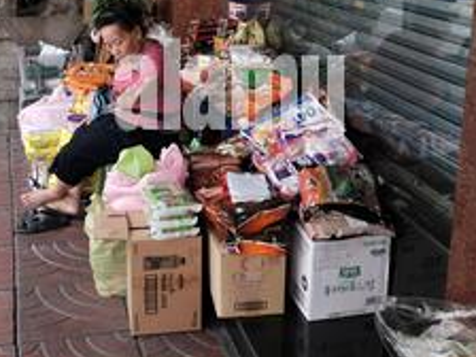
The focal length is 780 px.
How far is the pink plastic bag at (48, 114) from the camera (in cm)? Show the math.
Endpoints: (19, 130), (72, 98)
Physical size ≈ 35.3 cm
Size in pixels = √((72 − 19)² + (130 − 98)²) = 62 px
Distance = focal length × physical size ÷ size in pixels = 780 × 35.3 ÷ 62 = 444.1 cm
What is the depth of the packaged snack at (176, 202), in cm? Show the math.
Endpoints: (148, 211), (201, 205)
Physical size ≈ 21.5 cm
Size in pixels = √((201 − 148)² + (211 − 205)²) = 53 px
Distance = focal length × physical size ÷ size in pixels = 780 × 21.5 ÷ 53 = 316.4 cm
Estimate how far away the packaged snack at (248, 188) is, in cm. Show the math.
Endpoints: (226, 187), (270, 187)
Physical size ≈ 18.1 cm
Size in pixels = 270 − 226 = 44 px
Distance = focal length × physical size ÷ size in pixels = 780 × 18.1 ÷ 44 = 320.9 cm
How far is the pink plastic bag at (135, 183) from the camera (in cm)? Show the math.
Endpoints: (104, 179), (186, 178)
Physical size ≈ 35.3 cm
Size in pixels = √((186 − 104)² + (179 − 178)²) = 82 px
Distance = focal length × physical size ÷ size in pixels = 780 × 35.3 ÷ 82 = 335.8 cm
